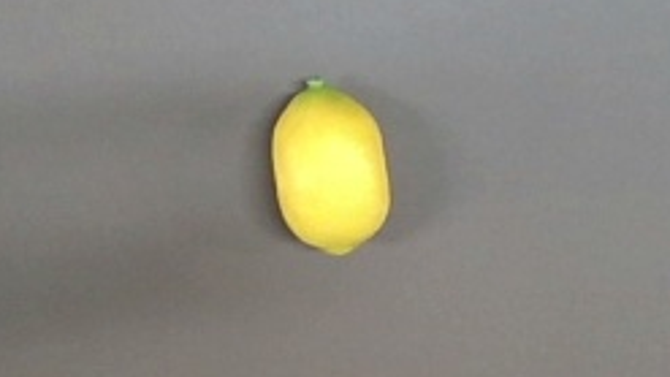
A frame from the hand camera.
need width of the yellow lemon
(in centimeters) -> Around 5.7 cm across.
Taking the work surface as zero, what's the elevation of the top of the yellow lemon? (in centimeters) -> It reaches 5.7 cm.
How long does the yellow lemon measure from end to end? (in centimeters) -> Around 9.1 cm long.
